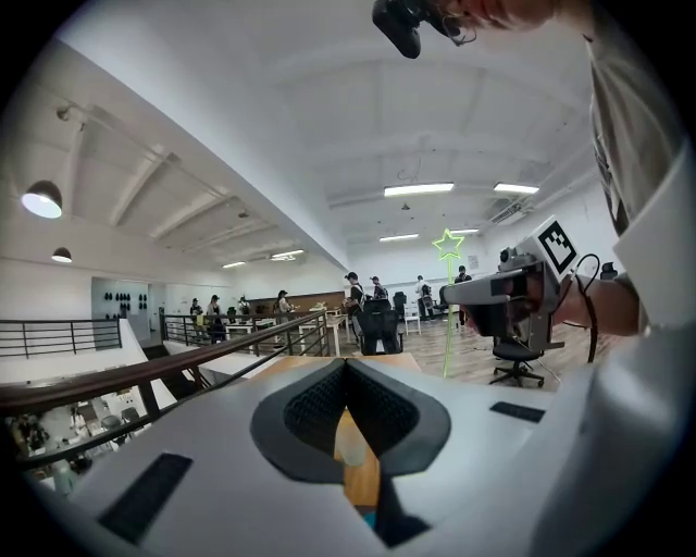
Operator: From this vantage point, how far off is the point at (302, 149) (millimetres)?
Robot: Looks like 2218 millimetres.
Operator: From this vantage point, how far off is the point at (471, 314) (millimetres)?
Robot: Looks like 191 millimetres.
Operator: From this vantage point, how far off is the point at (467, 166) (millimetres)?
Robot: Looks like 2638 millimetres.
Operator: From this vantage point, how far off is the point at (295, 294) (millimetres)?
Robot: Looks like 5868 millimetres.
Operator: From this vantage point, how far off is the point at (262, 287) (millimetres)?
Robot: Looks like 5988 millimetres.
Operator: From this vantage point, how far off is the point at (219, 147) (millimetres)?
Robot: Looks like 723 millimetres.
